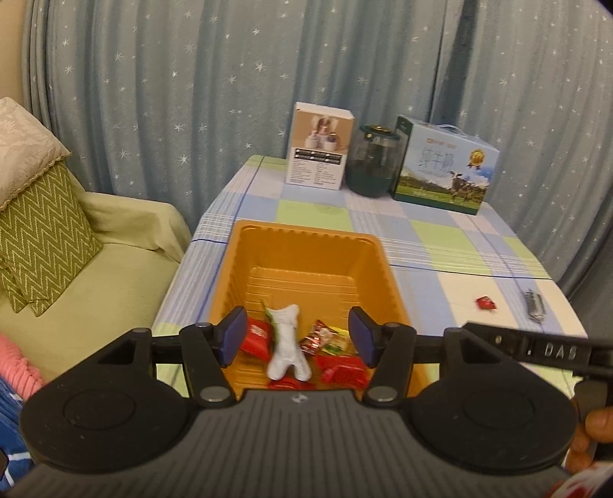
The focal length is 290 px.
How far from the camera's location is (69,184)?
74.6 centimetres

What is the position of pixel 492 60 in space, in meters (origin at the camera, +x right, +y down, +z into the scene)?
(0.618, -0.585, 0.620)

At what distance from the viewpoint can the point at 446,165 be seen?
2.110 feet

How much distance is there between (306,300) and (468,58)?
83.3 cm

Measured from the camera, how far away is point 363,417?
0.052 meters

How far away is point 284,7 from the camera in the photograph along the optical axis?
60.5cm

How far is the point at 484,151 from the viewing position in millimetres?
612

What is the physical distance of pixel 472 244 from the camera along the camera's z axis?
580 millimetres

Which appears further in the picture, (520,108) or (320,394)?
(520,108)

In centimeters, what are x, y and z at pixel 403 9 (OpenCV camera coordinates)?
(29.9, -67.3, 58.2)

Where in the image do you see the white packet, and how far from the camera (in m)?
[287, 347], 0.295 m

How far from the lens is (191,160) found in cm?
89.8

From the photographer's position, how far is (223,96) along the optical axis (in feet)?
2.554

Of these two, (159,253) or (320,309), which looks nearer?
(320,309)

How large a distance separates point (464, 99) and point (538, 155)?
413 millimetres

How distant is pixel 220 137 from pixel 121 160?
42.1cm

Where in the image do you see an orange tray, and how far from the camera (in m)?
(307, 245), 0.421 m

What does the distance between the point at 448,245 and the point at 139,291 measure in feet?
2.765

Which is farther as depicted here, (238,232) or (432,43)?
(432,43)
